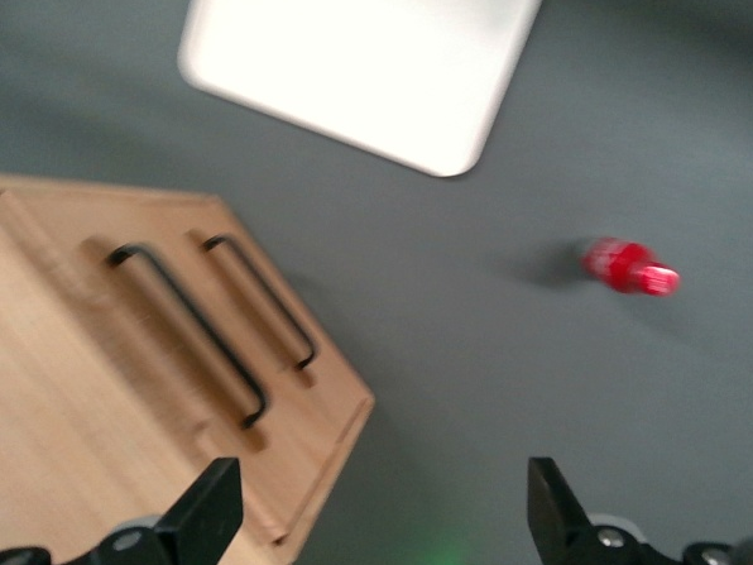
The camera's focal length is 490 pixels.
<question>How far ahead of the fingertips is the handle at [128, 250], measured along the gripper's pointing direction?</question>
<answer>23.7 cm forward.</answer>
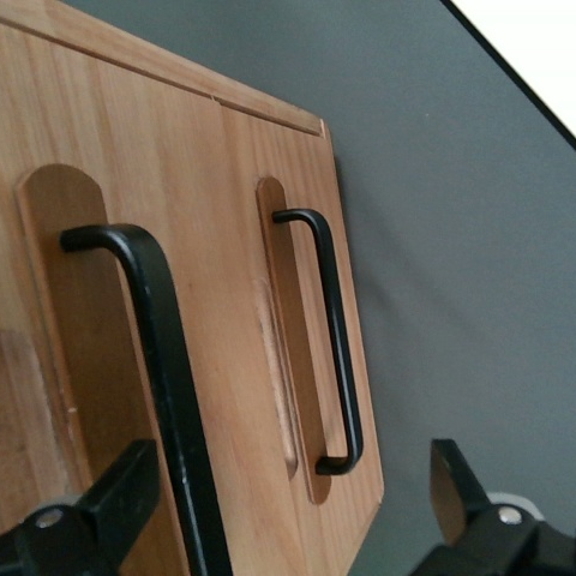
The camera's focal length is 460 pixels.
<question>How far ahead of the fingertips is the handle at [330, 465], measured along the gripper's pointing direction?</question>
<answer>13.2 cm forward.</answer>
